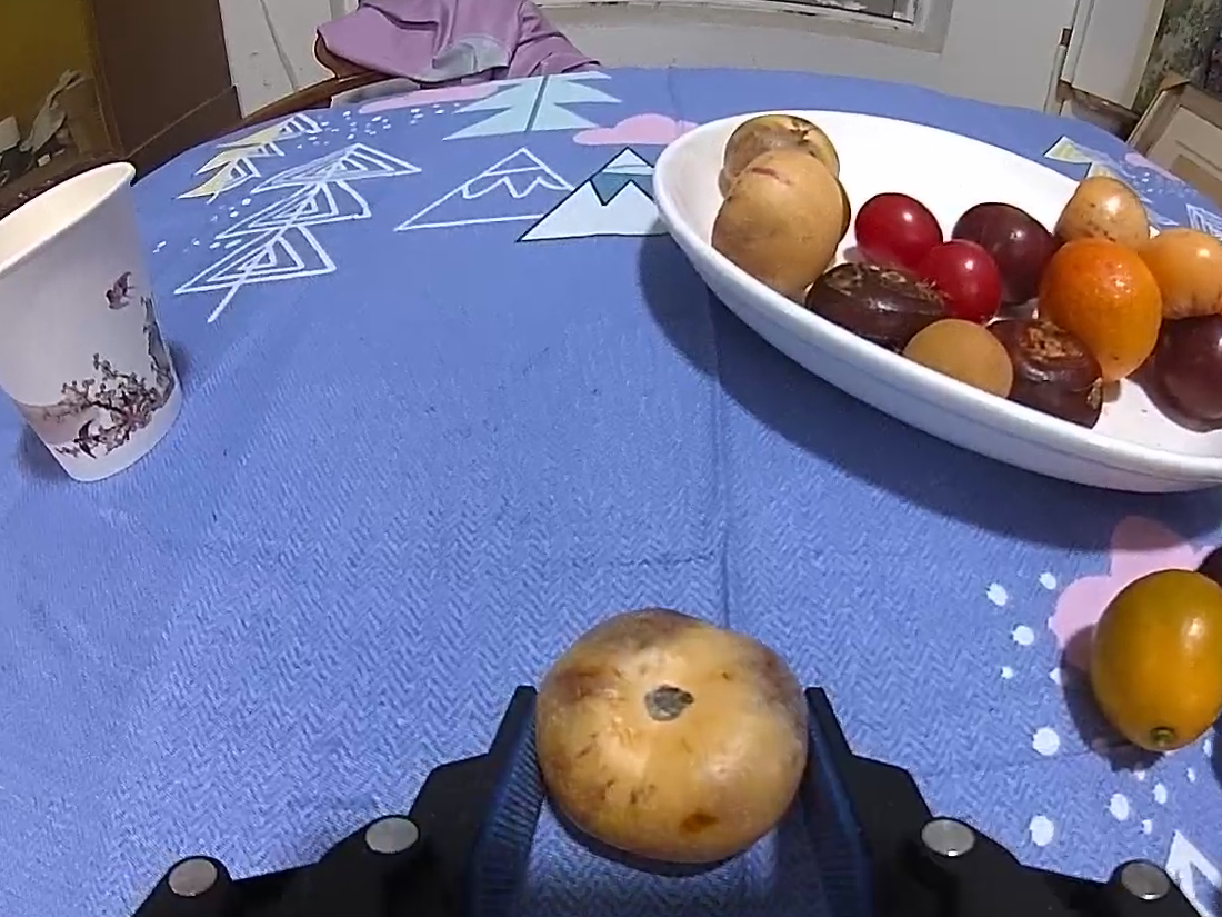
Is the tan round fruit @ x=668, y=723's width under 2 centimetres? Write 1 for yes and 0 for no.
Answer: 0
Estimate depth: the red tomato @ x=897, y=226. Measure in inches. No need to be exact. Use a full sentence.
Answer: From the viewpoint of this photo, the red tomato @ x=897, y=226 is 8 inches away.
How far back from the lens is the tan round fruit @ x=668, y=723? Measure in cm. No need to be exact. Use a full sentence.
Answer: The tan round fruit @ x=668, y=723 is at a depth of 10 centimetres.
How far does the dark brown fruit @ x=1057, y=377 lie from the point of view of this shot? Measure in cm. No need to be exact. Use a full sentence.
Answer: The dark brown fruit @ x=1057, y=377 sits 16 centimetres from the camera.
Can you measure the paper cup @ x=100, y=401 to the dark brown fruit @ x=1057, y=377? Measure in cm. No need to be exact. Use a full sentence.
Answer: A straight line from the paper cup @ x=100, y=401 to the dark brown fruit @ x=1057, y=377 would be 27 centimetres long.
